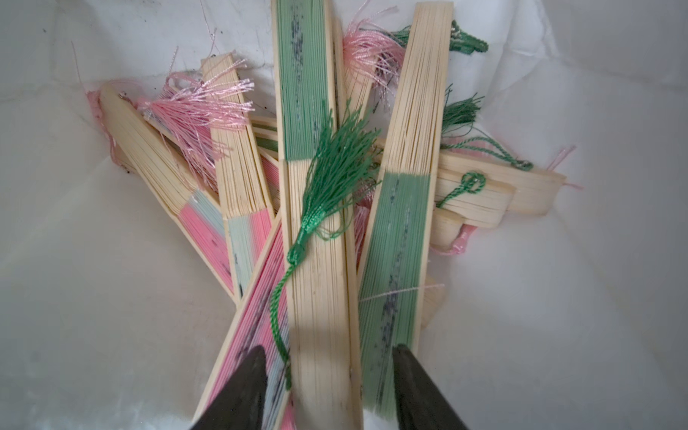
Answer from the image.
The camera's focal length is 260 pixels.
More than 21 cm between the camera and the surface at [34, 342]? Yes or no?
no
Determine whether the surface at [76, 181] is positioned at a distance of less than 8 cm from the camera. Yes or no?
no
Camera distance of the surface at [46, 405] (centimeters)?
Around 8.4 cm.
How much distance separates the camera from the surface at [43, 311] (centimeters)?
It's 10.0 cm away.
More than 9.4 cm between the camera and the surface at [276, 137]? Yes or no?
yes
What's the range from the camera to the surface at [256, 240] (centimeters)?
Close to 13.4 cm.
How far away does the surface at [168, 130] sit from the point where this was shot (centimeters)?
Roughly 15.3 cm from the viewpoint.
